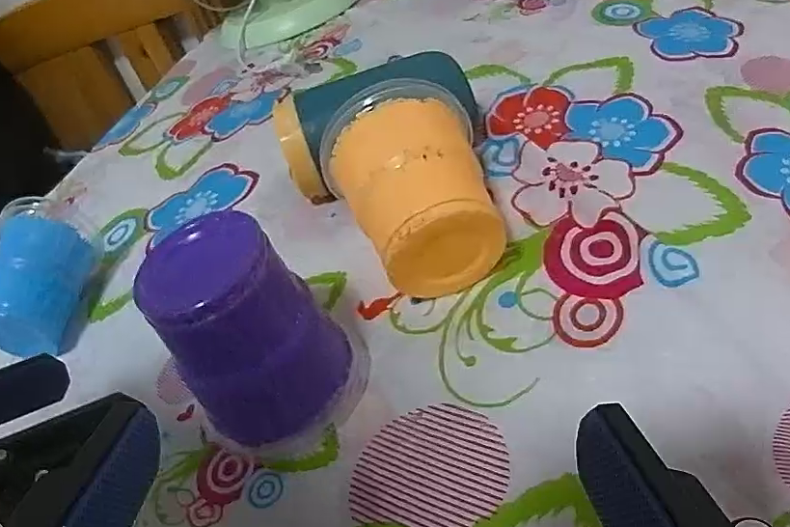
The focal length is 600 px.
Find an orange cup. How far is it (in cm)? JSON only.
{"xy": [400, 158], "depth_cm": 24.9}
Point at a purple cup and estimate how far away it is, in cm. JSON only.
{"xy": [266, 363], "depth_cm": 20.6}
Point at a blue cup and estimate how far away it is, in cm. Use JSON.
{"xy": [41, 263], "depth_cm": 31.7}
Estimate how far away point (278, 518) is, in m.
0.209
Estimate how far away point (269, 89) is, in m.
0.503
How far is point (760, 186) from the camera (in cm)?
24.6
